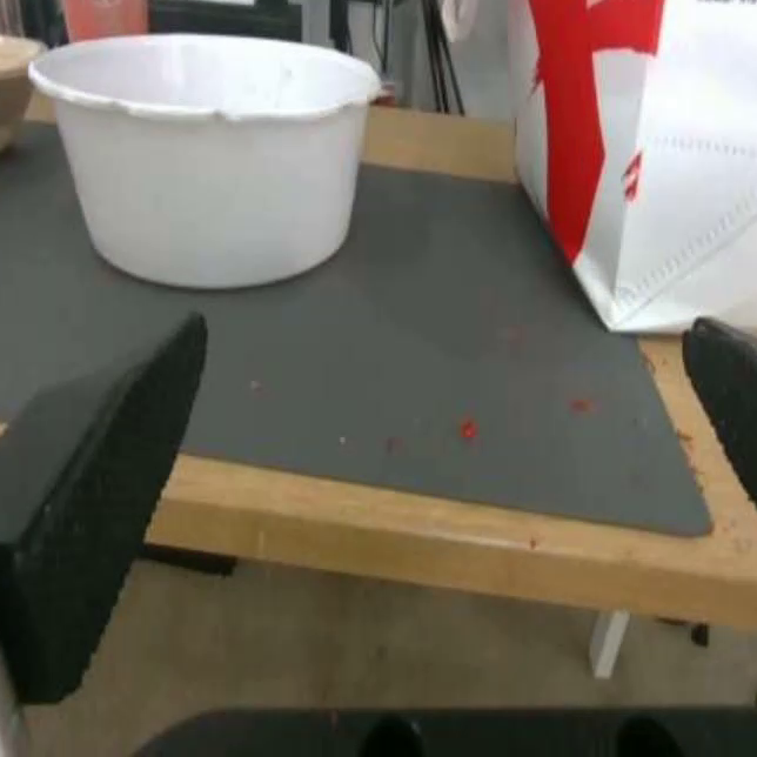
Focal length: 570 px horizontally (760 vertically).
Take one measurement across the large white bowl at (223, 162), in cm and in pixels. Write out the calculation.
Actual size ~ 18.2 cm
Opposite edges: (66, 154), (357, 169)
Apparent size = sqrt((357 - 66)**2 + (169 - 154)**2) = 291 px
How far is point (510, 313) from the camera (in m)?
0.380
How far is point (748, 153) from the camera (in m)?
0.330
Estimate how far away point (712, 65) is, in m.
0.318
